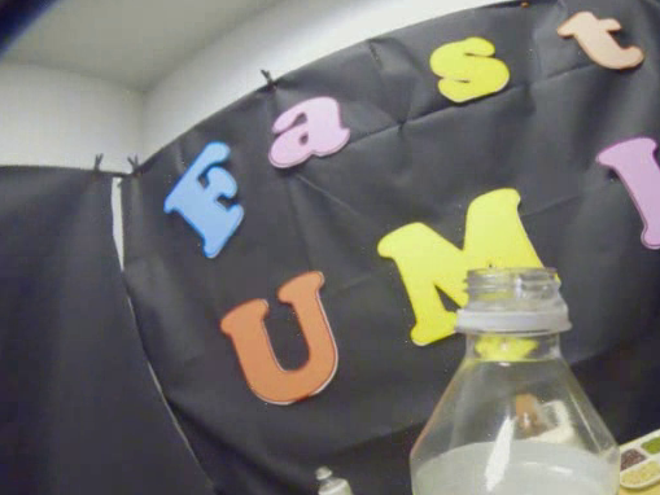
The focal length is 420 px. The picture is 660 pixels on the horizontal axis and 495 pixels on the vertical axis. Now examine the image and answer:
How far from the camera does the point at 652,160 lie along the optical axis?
2.405ft

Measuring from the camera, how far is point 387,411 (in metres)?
0.828

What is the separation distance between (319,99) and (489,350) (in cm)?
120.2

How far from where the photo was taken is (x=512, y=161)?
889mm

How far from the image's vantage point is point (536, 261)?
0.791 metres

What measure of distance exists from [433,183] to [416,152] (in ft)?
0.365

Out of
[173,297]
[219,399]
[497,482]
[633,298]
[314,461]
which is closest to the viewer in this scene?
[497,482]

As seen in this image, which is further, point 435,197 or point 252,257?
point 252,257

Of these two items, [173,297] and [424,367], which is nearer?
[424,367]

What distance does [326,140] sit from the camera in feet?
3.638

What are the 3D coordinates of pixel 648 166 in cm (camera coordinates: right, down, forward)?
(67.7, -25.8, 73.4)

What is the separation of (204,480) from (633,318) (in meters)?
1.137

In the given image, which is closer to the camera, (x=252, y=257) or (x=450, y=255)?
(x=450, y=255)

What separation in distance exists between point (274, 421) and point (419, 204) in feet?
2.225

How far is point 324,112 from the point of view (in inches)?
45.06

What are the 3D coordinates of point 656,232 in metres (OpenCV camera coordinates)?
(0.669, -0.072, 0.689)

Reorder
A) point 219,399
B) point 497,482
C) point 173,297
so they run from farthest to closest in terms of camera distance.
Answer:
point 173,297
point 219,399
point 497,482

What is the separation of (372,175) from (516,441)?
971 mm

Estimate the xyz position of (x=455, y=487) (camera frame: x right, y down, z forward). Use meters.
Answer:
(0.026, 0.066, 0.081)

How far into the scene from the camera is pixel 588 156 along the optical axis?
31.91 inches

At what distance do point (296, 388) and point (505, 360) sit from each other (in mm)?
910

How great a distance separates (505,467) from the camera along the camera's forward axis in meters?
0.077

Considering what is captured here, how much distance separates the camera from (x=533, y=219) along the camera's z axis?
824 millimetres
